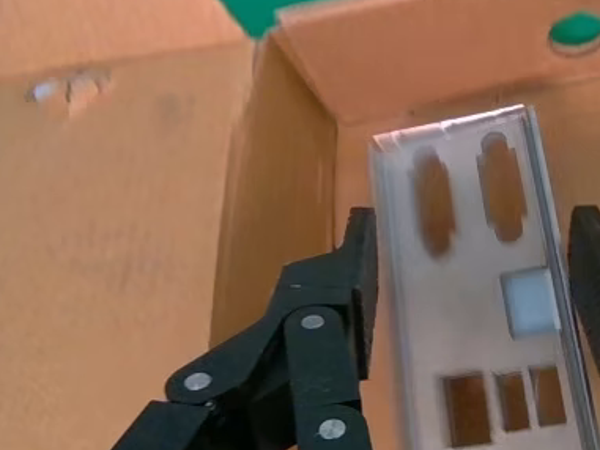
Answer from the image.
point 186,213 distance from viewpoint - 7.3 in
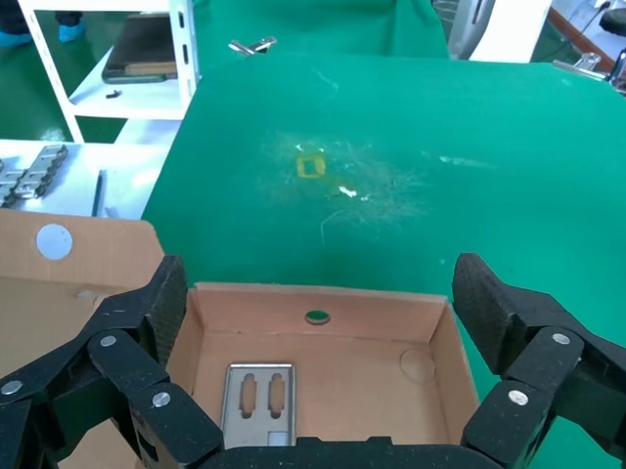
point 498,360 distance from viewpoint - 5.1 in
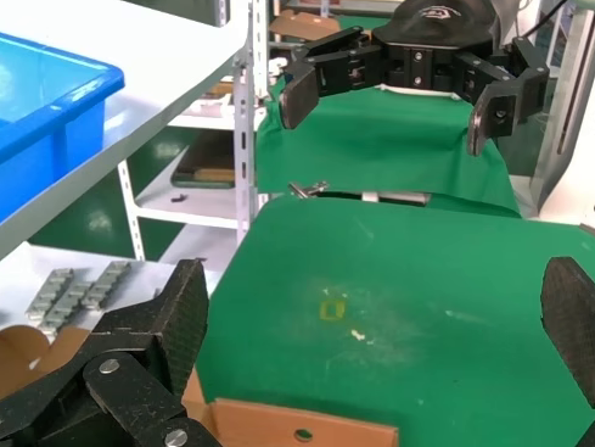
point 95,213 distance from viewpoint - 92.1 in
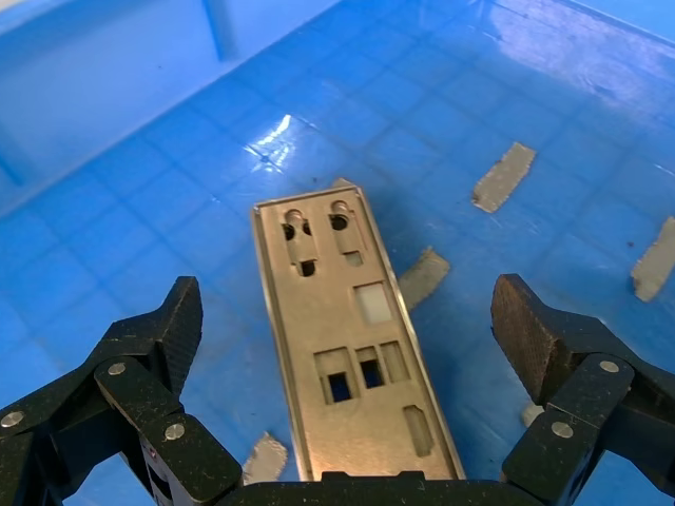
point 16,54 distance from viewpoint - 6.7 in
